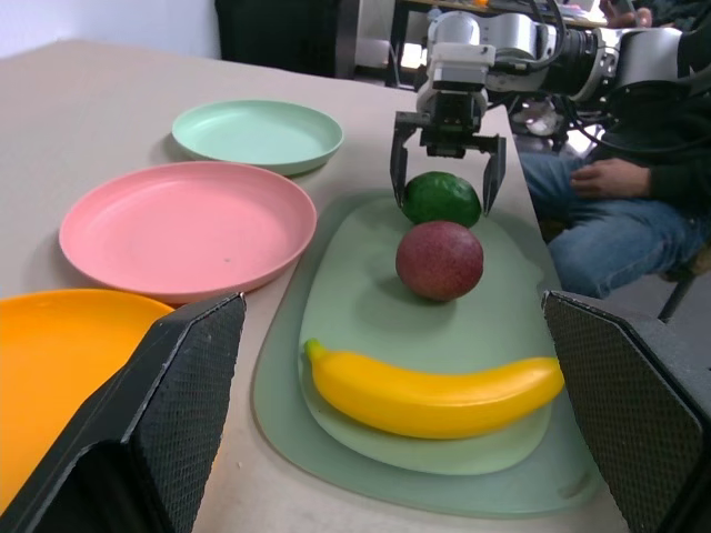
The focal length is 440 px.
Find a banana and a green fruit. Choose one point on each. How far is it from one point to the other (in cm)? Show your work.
Banana: pixel (396, 400), depth ≈ 23.1 cm
Green fruit: pixel (436, 194), depth ≈ 38.8 cm
Difference across the image ≈ 14.5 cm
Depth difference = 38.8 - 23.1 = 15.7 cm
Straight-line distance = √(difference across the image² + depth difference²) = √(14.5² + 15.7²) = 21.4 cm
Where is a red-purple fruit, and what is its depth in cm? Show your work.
Pixel: (440, 254)
Edge pixels: (396, 261), (482, 261)
Size in pixels = 482 - 396 = 86 px
Real size ≈ 6.2 cm
Distance from the camera = focal length · real size / size in pixels = 440 · 6.2 / 86 = 31.7 cm
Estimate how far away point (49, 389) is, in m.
0.237
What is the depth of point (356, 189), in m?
0.459
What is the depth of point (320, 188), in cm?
45.5
